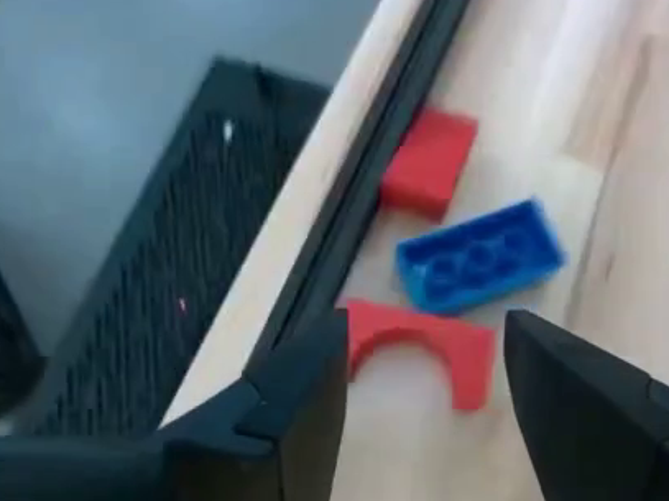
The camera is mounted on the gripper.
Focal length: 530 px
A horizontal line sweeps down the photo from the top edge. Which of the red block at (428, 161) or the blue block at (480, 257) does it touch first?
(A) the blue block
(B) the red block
(B)

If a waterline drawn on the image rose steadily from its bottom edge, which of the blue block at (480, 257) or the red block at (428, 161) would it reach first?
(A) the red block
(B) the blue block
(B)

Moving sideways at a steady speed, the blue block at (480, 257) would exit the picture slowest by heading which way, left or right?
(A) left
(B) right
(A)

